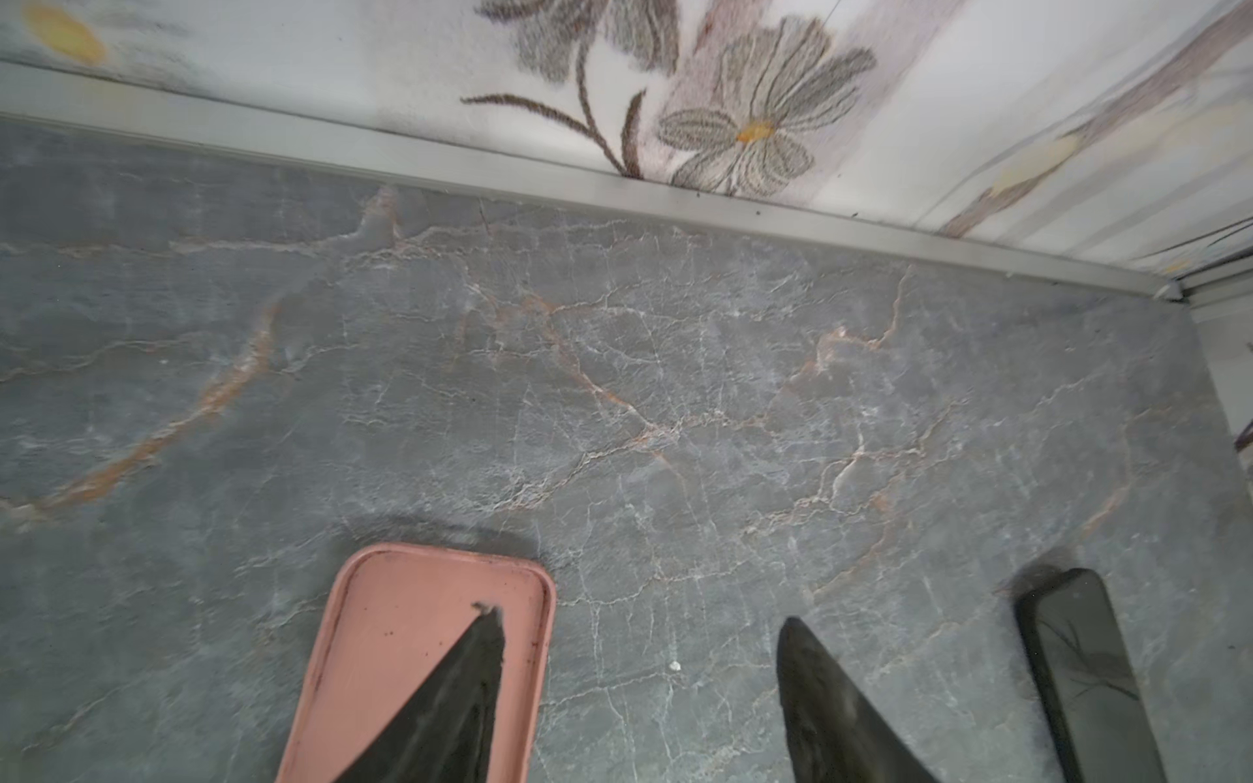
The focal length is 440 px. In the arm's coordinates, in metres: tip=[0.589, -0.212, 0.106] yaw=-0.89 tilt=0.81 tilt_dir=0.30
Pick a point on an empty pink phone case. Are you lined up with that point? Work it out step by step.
Empty pink phone case: at (393, 637)
Going straight down, the gripper lands at: (557, 586)
Error right in the image: about -0.056 m
Error up in the image: about -0.013 m
Image right, in the arm's axes = (cos(yaw), sin(yaw)) = (cos(-0.89), sin(-0.89)) = (0.629, -0.777)
Image up, in the arm's axes = (-sin(yaw), cos(yaw)) = (0.777, 0.629)
Move = error right * image right + error up * image up = -0.056 * (0.629, -0.777) + (-0.013) * (0.777, 0.629) = (-0.045, 0.035) m
New position = tip + move = (0.589, -0.212) + (-0.045, 0.035) = (0.544, -0.177) m
Length of the move = sqrt((-0.045)^2 + 0.035^2) = 0.057 m
Lined up (within 0.02 m)? 0.057 >= 0.02, so no
